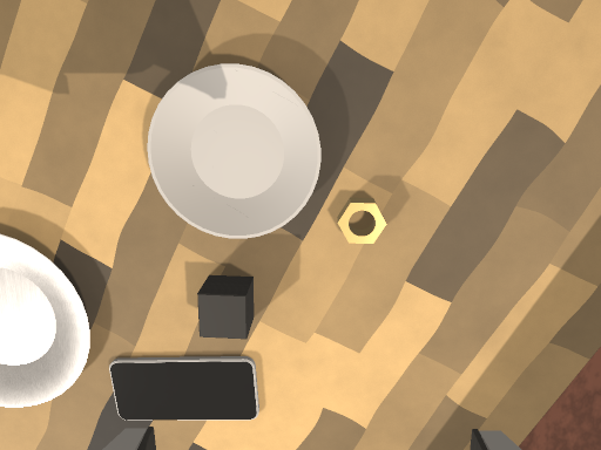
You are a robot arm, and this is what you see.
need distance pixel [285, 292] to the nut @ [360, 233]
~9.9 cm
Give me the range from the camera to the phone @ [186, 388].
~49.7 cm
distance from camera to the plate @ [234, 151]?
~42.6 cm
